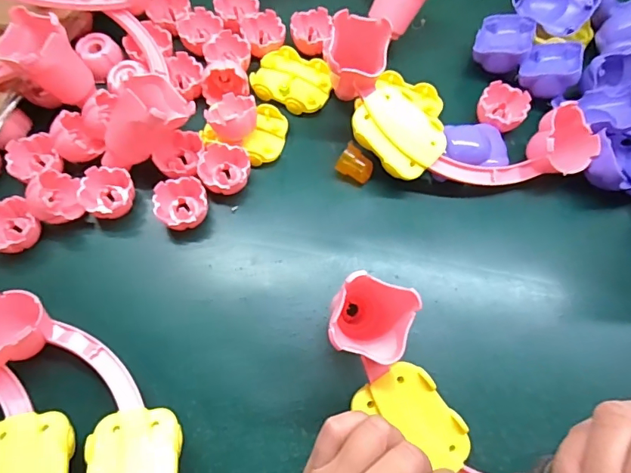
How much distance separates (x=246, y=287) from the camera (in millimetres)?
418

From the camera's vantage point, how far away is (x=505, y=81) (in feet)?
1.670

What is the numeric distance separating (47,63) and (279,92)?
220 millimetres

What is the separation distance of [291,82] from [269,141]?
7.6 centimetres

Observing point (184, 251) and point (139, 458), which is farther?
point (184, 251)

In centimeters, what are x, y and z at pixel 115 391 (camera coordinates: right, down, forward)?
(-15.3, 11.9, 34.5)

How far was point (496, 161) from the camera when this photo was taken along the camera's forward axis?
45.8 cm

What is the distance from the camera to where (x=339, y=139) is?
0.484 meters

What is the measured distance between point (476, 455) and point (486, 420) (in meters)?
0.029

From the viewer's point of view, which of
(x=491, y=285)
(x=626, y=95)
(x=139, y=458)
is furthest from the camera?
(x=626, y=95)

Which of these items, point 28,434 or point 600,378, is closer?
point 28,434

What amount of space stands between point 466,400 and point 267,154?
290 millimetres

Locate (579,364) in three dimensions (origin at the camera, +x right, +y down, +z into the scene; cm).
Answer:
(22.5, 10.9, 39.8)

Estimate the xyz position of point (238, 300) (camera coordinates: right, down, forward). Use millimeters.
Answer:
(-70, 58, 413)

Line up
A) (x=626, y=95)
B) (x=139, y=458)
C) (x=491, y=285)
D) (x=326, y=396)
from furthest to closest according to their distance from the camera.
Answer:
(x=626, y=95) → (x=491, y=285) → (x=326, y=396) → (x=139, y=458)

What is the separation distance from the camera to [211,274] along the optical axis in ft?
1.387

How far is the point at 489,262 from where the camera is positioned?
0.434m

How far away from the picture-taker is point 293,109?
1.600 feet

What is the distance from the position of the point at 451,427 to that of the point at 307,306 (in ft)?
0.499

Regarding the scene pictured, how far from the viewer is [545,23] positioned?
0.549 m

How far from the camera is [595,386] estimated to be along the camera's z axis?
1.275 ft

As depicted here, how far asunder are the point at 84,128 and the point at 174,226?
146mm

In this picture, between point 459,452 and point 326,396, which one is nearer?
point 459,452
